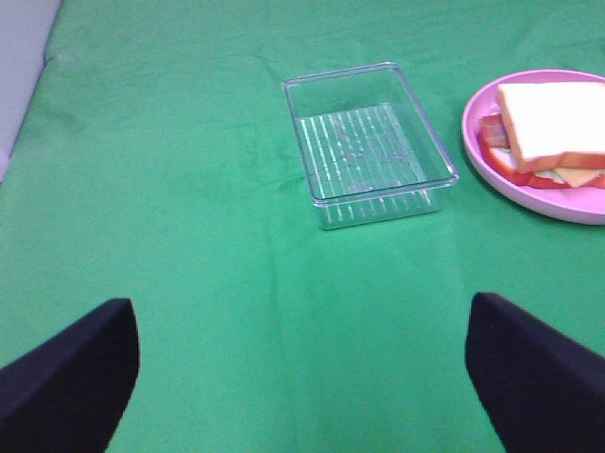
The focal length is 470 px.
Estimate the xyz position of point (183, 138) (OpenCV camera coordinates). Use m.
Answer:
(-0.138, -0.080, 0.550)

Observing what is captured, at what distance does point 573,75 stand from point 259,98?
36.0cm

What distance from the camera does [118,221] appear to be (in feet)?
1.551

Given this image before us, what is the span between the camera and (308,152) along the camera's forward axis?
51.9 centimetres

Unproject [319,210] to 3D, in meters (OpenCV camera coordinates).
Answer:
(0.017, 0.005, 0.427)

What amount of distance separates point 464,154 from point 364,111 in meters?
0.128

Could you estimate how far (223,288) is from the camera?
0.414 metres

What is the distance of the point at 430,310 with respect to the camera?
1.271 ft

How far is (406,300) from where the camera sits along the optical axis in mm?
394

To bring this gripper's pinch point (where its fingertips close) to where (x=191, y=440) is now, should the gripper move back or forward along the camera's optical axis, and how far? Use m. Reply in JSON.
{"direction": "forward", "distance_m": 0.215}

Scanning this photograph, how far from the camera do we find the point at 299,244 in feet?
1.440

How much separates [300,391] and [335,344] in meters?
0.045

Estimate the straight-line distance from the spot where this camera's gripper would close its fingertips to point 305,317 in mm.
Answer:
276

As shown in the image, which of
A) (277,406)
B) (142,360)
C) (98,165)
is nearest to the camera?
(277,406)

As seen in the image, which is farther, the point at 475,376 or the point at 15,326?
the point at 15,326

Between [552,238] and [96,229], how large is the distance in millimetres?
432

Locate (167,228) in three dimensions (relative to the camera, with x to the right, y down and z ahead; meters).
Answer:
(-0.132, 0.023, 0.462)

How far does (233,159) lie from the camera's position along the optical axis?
0.521 metres

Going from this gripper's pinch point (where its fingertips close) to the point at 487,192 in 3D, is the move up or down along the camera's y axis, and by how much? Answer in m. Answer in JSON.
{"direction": "up", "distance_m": 0.046}

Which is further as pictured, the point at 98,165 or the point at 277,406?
the point at 98,165

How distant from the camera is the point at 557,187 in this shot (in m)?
0.450

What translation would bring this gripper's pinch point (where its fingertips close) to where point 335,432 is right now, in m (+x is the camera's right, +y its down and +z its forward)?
(0.024, 0.129, 0.211)

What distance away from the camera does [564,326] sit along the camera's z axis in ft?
1.218

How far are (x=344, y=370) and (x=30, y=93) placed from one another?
54.4 cm

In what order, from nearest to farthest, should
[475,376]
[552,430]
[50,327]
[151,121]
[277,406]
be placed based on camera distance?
1. [552,430]
2. [475,376]
3. [277,406]
4. [50,327]
5. [151,121]

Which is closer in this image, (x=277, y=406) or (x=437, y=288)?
(x=277, y=406)

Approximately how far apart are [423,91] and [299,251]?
0.278 meters
